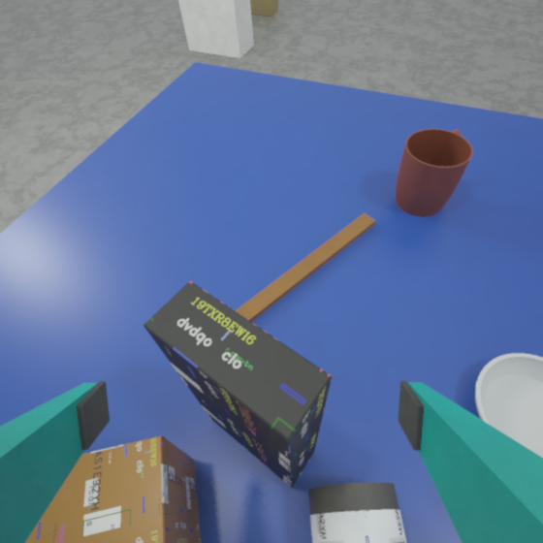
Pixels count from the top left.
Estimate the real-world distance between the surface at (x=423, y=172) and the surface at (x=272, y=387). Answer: About 12.9 inches
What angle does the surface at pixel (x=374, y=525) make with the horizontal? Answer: About 14 degrees
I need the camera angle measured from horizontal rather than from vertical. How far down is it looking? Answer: About 54 degrees
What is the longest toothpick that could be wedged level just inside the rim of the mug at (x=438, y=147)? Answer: About 2.6 inches
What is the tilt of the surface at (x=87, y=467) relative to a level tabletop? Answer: About 0 degrees
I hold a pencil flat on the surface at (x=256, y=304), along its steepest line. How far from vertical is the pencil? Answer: About 89 degrees
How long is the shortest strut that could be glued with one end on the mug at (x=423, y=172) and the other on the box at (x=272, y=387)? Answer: About 11.3 inches
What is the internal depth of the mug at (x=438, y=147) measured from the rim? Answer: About 2.9 inches
